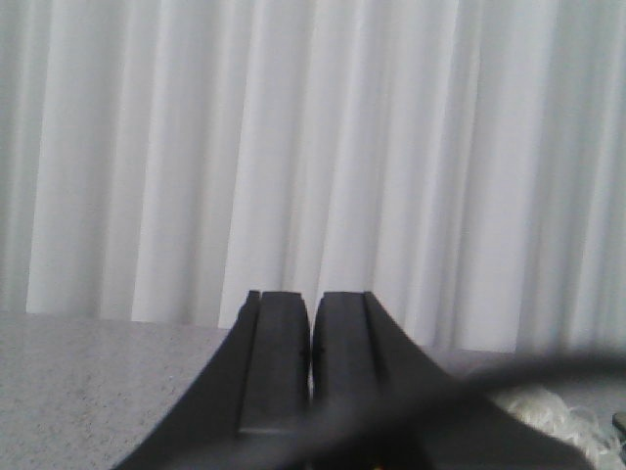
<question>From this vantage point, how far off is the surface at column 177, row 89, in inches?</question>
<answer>I'd estimate 29.2in.</answer>
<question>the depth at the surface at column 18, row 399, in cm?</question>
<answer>It's 48.2cm away.</answer>
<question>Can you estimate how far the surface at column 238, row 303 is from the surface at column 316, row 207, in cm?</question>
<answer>I get 19.5cm.</answer>
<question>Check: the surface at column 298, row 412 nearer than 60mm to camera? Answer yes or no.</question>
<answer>no</answer>
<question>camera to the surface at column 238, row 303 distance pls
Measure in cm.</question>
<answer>The depth is 75.5cm.</answer>
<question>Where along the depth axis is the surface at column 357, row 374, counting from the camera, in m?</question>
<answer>It's 0.083m away.</answer>
